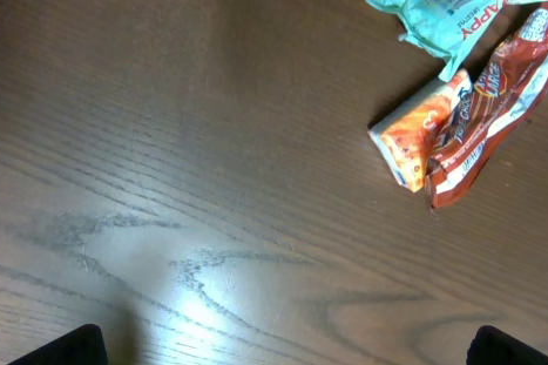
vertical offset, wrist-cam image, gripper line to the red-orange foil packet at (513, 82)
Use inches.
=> up: 1.5 in
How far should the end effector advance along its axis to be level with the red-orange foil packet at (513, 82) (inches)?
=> 7.6 in
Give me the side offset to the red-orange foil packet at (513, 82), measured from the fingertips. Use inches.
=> right: 6.0 in
